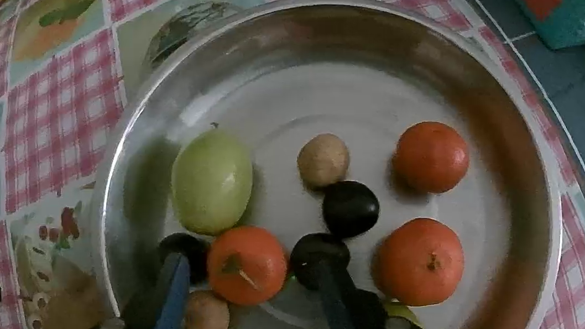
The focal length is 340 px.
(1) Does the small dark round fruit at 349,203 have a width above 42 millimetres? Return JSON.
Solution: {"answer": false}
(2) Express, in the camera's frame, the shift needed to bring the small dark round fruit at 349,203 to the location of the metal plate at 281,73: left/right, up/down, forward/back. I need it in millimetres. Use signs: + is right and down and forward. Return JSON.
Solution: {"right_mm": -26, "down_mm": -72, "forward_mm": 44}
